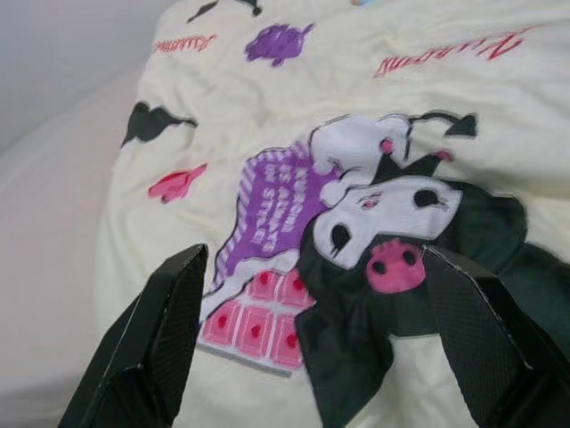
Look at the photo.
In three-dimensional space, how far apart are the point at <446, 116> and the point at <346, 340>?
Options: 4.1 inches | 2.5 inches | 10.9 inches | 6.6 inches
6.6 inches
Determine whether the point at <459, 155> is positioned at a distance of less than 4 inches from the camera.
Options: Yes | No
No
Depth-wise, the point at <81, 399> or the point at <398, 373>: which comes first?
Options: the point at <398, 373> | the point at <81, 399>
the point at <81, 399>
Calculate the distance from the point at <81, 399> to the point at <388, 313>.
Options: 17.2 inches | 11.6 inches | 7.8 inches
7.8 inches
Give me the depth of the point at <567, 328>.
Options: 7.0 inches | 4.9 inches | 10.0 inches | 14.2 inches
7.0 inches
